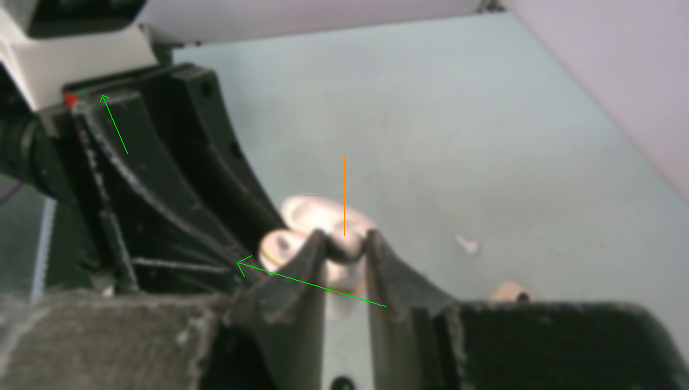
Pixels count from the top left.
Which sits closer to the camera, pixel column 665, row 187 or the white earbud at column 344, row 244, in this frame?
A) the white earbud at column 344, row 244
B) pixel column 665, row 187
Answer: A
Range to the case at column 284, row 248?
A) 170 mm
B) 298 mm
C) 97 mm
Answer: A
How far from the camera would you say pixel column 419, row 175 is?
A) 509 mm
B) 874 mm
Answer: A
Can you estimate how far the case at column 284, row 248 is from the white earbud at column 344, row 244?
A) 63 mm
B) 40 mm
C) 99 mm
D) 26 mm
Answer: B
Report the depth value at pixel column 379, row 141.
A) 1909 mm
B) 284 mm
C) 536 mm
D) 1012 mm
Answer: C
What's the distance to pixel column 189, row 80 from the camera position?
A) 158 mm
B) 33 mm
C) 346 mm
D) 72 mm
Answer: A
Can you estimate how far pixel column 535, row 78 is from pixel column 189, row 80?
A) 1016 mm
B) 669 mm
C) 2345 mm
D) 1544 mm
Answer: B
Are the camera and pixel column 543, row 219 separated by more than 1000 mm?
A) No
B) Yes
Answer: A
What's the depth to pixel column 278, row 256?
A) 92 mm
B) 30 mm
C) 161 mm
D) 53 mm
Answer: C
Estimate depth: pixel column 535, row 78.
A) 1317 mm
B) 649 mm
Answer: B
